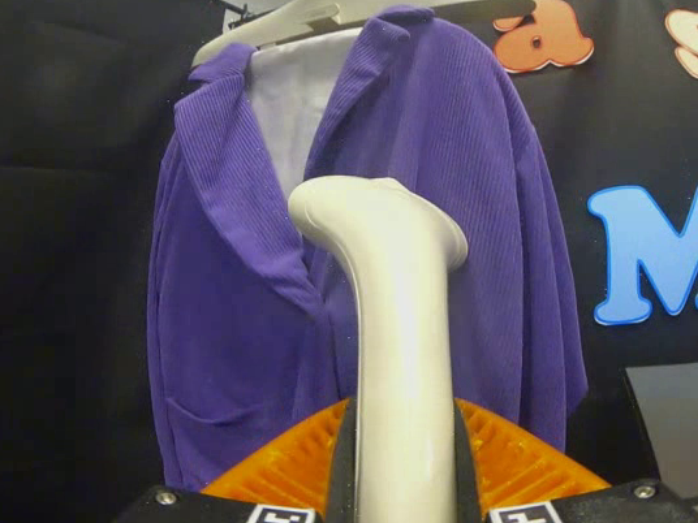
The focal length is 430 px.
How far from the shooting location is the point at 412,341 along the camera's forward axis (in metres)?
0.129

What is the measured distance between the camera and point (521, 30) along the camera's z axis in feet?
2.555

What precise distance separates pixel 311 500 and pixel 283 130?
1.055 feet

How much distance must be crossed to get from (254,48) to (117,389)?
828 mm

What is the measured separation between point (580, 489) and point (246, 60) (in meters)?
0.421

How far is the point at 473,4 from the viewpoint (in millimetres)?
293

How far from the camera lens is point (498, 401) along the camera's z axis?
251mm

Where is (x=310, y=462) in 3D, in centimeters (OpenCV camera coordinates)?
(-1.2, 6.3, 10.5)

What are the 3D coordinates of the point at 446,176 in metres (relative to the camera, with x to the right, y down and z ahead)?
(0.063, -0.064, 0.270)

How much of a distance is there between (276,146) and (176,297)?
0.177m

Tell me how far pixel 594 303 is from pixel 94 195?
40.54 inches

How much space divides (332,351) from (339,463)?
17.6 cm

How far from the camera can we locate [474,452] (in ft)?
0.344

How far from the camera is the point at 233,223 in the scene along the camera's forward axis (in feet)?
0.994

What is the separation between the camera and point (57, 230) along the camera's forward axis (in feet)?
2.343

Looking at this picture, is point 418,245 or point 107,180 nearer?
point 418,245

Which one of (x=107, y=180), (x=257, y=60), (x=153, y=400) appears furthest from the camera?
(x=107, y=180)

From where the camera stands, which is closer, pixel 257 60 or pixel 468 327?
pixel 468 327

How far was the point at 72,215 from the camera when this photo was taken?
0.741 meters

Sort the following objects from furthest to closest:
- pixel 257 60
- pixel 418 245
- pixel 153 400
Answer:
pixel 153 400 > pixel 257 60 > pixel 418 245

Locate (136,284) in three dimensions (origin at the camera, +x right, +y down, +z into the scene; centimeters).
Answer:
(-47.3, 6.9, 86.6)

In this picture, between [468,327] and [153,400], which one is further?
[153,400]

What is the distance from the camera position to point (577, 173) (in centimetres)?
72.5
